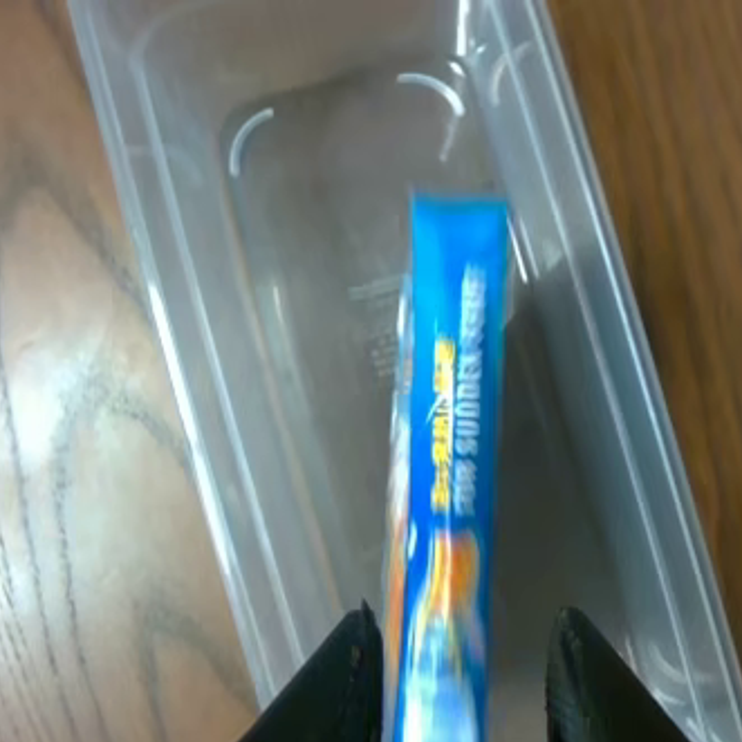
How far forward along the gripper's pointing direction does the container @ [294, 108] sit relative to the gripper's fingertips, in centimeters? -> 25.5 centimeters
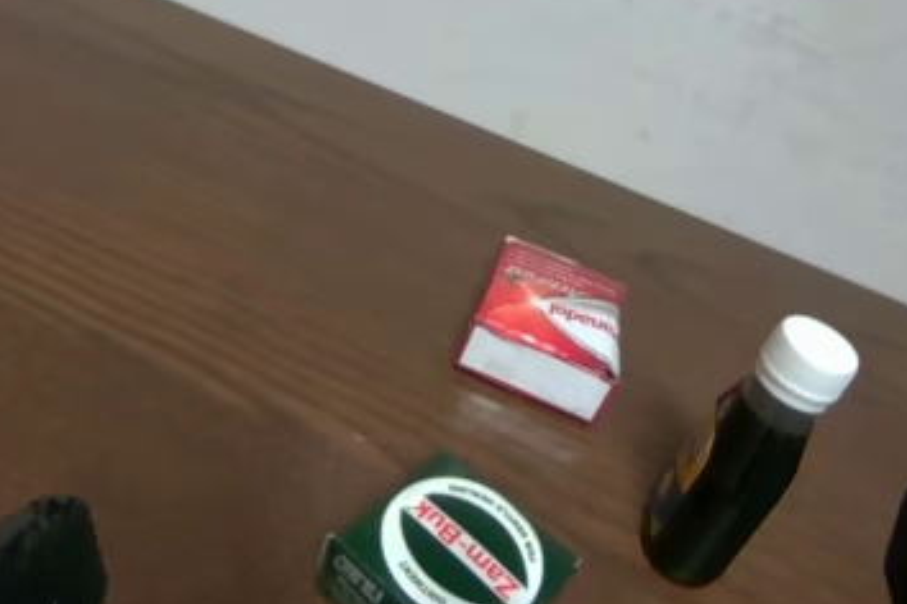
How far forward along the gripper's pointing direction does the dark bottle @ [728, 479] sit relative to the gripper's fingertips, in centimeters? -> 15.9 centimeters
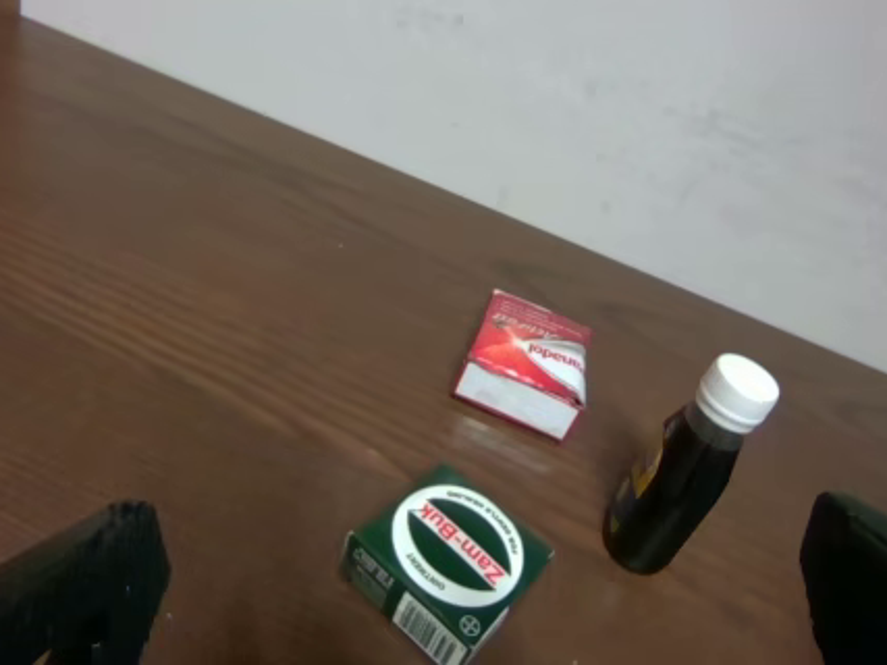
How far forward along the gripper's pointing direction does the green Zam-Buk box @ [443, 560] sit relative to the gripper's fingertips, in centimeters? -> 11.6 centimeters
